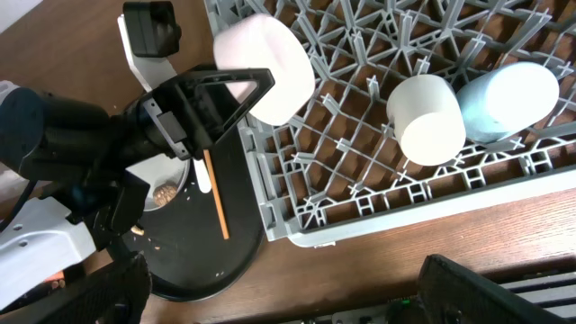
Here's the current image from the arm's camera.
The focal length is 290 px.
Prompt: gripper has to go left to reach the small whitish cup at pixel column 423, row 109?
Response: no

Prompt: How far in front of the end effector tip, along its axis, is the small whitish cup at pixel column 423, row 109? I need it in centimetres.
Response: 20.1 cm

